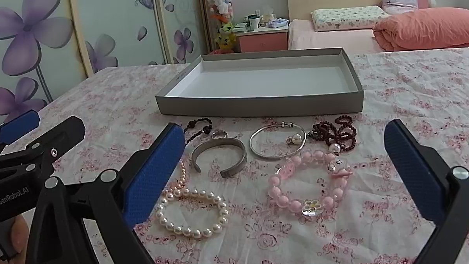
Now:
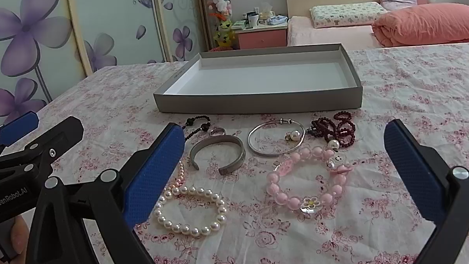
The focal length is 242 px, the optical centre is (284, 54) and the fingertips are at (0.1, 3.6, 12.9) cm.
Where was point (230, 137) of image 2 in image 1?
[232, 140]
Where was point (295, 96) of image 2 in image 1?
[297, 100]
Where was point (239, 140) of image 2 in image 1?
[241, 143]
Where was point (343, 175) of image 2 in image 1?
[343, 178]
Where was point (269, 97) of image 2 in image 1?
[270, 101]
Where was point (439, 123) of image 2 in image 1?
[440, 127]
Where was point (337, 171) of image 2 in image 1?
[338, 175]
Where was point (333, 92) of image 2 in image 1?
[334, 96]
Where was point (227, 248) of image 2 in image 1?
[229, 250]
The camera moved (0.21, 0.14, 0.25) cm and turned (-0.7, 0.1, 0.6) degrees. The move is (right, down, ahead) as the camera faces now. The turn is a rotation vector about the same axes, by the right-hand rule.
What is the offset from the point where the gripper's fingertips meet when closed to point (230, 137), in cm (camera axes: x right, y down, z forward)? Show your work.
In image 1: (232, 140)
Lens distortion: small
Corrected for the turn = (232, 140) rotated by (0.7, -0.1, -0.6) degrees = (233, 137)
Shift in x = 233 - 230 = 3 px, too small to triangulate
Depth ~ 28.4 cm
Right of the camera ~ -6.7 cm
Down from the camera ~ 10.4 cm
From the fingertips = (right, down, depth) - fingertips = (-6.7, 10.4, 28.4) - (0.1, 3.6, 12.9) = (-6.8, 6.8, 15.5) cm
Would the fingertips close on that exact spot? no
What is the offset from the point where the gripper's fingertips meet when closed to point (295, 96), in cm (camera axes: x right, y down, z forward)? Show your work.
In image 1: (297, 100)
Lens distortion: small
Corrected for the turn = (297, 100) rotated by (0.7, -0.1, -0.6) degrees = (297, 97)
Shift in x = 297 - 295 = 2 px, too small to triangulate
Depth ~ 32.6 cm
Right of the camera = (x - centre x) * depth / focal length = (295 - 284) * 32.6 / 242 = 1.5 cm
Down from the camera = (y - centre y) * depth / focal length = (96 - 54) * 32.6 / 242 = 5.7 cm
From the fingertips = (right, down, depth) - fingertips = (1.5, 5.7, 32.6) - (0.1, 3.6, 12.9) = (1.4, 2.1, 19.7) cm
Would the fingertips close on that exact spot? no
